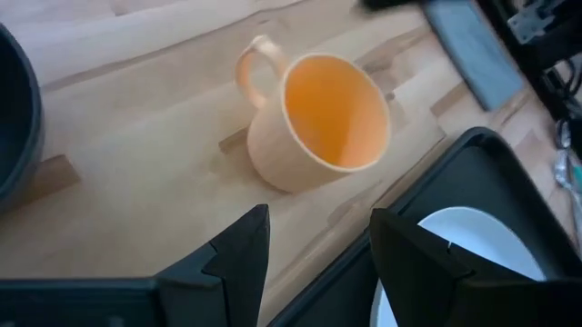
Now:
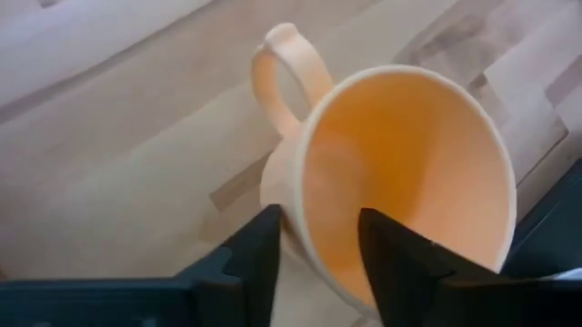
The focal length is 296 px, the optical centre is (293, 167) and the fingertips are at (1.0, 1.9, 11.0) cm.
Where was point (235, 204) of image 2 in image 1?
[235, 151]
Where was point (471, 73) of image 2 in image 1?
[384, 91]
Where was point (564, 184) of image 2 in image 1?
[440, 162]
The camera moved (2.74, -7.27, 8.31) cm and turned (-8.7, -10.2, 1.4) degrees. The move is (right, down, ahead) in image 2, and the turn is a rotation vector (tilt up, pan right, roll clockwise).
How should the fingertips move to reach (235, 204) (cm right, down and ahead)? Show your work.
Match in image 1: (235, 151)
Lens distortion: small
Corrected for the turn = (235, 151) rotated by (8.7, 10.2, -1.4) degrees = (287, 107)
Disparity in y = 107 - 204 = -97 px
Pixels from centre = 107 - 167 = -60 px
Depth = (focal length × move down - pixels from centre × move ahead) / disparity = (296 × (-7.27) - (-60) × 8.31) / (-97) = (-2151.92 - (-498.6)) / (-97) = -1653.32 / (-97) = 17.0 cm
Right of the camera = (x - centre x) × depth / focal length = (235 - 293) × 17.0 / 296 = -3.3 cm
Down from the camera = (y - centre y) × depth / focal length = (204 - 167) × 17.0 / 296 = 2.1 cm
From the fingertips = (right, down, depth) - fingertips = (-3.3, 2.1, 17.0) - (1.0, 1.9, 11.0) = (-4.3, 0.2, 6.0) cm
Is that point where the fingertips would close? no
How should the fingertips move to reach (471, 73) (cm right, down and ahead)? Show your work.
Match in image 1: (384, 91)
Lens distortion: small
Corrected for the turn = (384, 91) rotated by (8.7, 10.2, -1.4) degrees = (450, 29)
Disparity in y = 29 - 73 = -44 px
Pixels from centre = 29 - 167 = -138 px
Depth = (focal length × move down - pixels from centre × move ahead) / disparity = (296 × (-7.27) - (-138) × 8.31) / (-44) = (-2151.92 - (-1146.78)) / (-44) = -1005.14 / (-44) = 22.8 cm
Right of the camera ≈ 13.9 cm
Down from the camera ≈ -7.3 cm
From the fingertips = (right, down, depth) - fingertips = (13.9, -7.3, 22.8) - (1.0, 1.9, 11.0) = (12.9, -9.2, 11.8) cm
Is that point where the fingertips would close? no
